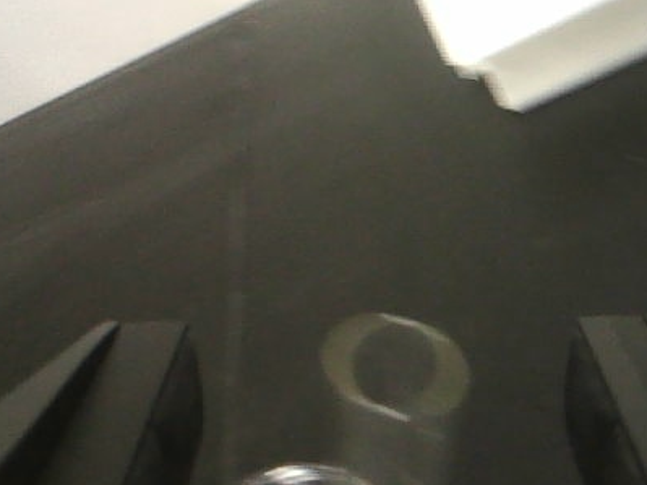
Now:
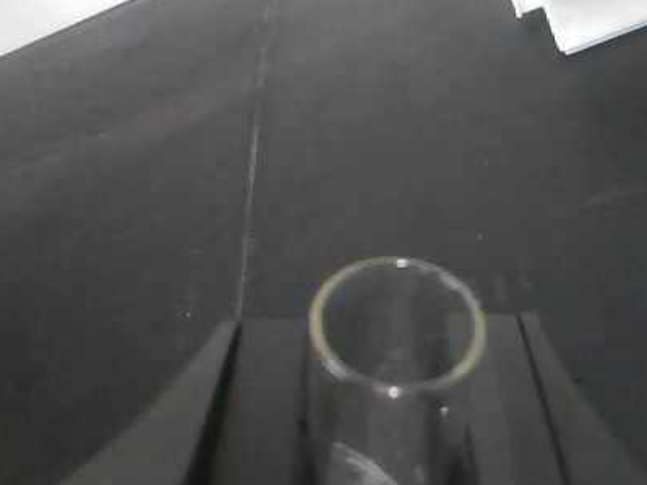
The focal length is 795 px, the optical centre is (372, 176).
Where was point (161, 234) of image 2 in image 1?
[155, 295]
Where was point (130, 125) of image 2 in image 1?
[119, 193]
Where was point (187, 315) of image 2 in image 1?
hidden
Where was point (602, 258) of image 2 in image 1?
[553, 295]
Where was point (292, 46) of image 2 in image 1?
[268, 111]
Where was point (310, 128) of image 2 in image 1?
[289, 189]
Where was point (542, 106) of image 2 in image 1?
[496, 160]
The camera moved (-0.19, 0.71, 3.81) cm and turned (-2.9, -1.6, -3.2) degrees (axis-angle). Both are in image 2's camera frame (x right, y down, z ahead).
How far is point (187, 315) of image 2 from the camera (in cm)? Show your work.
In image 1: hidden, so can't triangulate
Depth ≈ 35.2 cm
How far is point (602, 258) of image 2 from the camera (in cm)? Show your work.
In image 1: (553, 295)
Lens distortion: small
Without the rotation = (553, 295) rotated by (2.9, 1.6, 3.2) degrees = (569, 265)
Parallax in x = 569 − 602 = -33 px
Pixels from centre = 569 − 372 = 197 px
Depth = (focal length × move right − pixels from centre × move ahead) / parallax = (795 × (-0.19) − 197 × 3.81) / (-33) = (-151.05 − 750.57) / (-33) = -901.62 / (-33) = 27.3 cm
